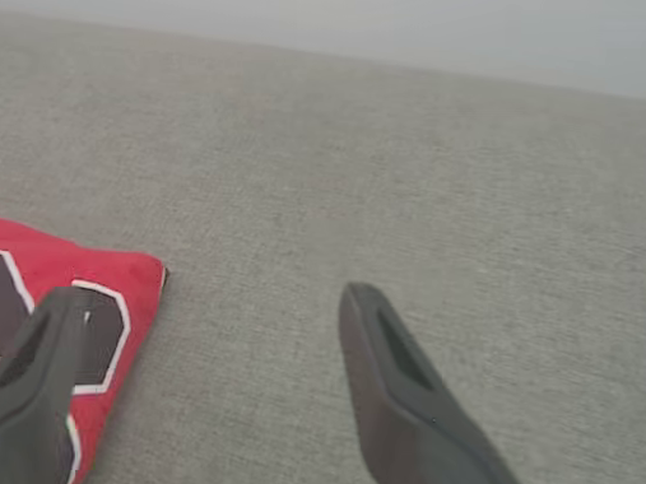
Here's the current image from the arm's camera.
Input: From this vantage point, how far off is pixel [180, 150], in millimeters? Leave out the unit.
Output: 302
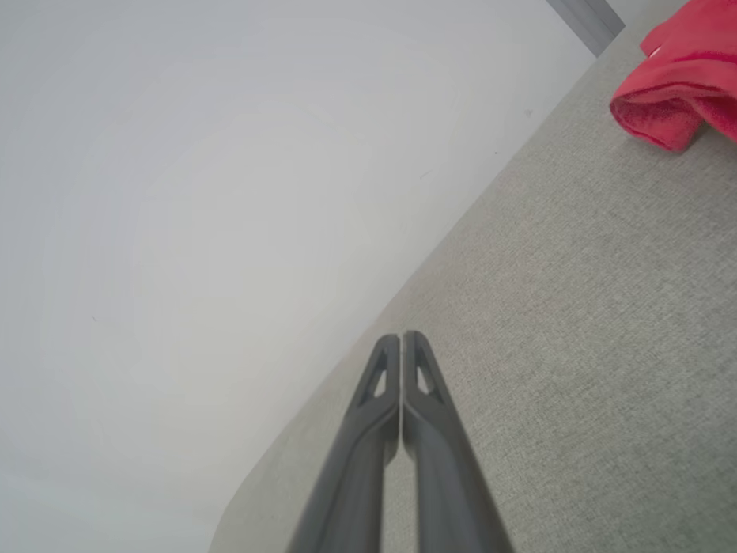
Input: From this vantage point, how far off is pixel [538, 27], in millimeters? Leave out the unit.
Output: 472
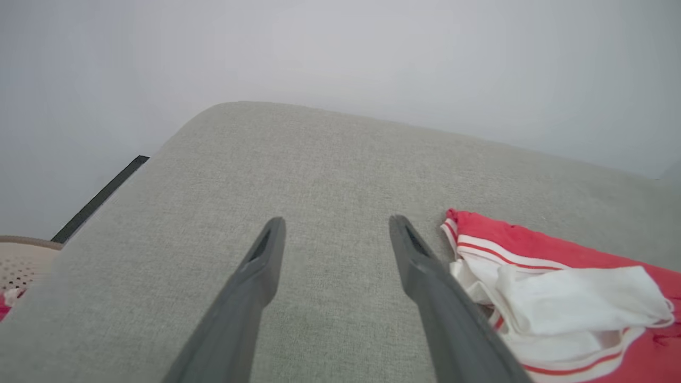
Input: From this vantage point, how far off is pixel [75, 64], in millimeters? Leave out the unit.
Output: 470
